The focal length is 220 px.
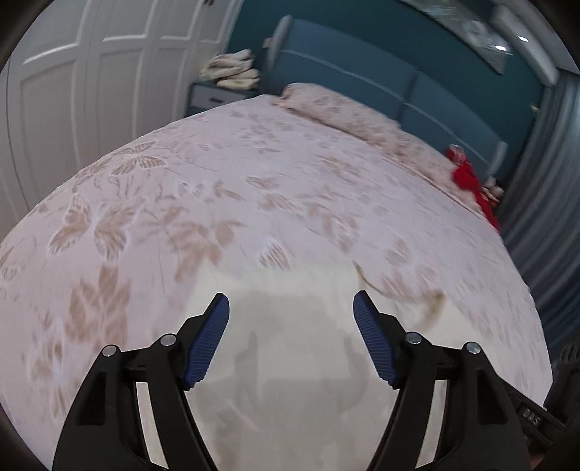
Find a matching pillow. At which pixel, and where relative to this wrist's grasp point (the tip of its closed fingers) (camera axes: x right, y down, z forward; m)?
(326,105), offset (0.181, -0.678, 0.834)

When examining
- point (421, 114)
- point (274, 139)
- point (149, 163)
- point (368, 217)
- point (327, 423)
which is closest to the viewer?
point (327, 423)

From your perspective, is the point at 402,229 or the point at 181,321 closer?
the point at 181,321

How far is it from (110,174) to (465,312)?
2.535 ft

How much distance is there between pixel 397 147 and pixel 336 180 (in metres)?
0.69

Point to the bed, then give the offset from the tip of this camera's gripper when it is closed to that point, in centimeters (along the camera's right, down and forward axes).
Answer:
[253, 181], offset (-7.2, -14.1, 30.1)

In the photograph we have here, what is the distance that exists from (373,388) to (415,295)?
0.20 metres

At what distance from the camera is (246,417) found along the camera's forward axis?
15.7 cm

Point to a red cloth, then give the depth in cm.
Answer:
[467, 178], 100.4 cm

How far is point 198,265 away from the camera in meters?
0.26

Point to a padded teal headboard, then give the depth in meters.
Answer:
[362,73], 1.090 meters

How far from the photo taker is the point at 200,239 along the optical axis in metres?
0.29

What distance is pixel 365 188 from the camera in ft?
1.96

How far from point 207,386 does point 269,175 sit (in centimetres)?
41.0

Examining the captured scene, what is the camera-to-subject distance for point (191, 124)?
545 millimetres

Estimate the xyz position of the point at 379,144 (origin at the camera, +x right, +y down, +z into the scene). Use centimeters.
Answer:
(45.7, -46.6, 100.8)

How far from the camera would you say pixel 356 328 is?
0.27 m

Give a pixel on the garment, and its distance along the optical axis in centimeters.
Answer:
[290,362], 21.4 centimeters

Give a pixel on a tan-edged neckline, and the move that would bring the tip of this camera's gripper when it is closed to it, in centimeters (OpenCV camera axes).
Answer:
(431, 308), offset (26.5, 10.2, 21.1)

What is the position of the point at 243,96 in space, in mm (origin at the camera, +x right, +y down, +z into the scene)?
(-292, -880, 1200)

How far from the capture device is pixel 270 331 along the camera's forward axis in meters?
0.23

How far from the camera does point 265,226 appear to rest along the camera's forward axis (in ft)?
1.15

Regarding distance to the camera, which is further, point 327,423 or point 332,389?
point 332,389
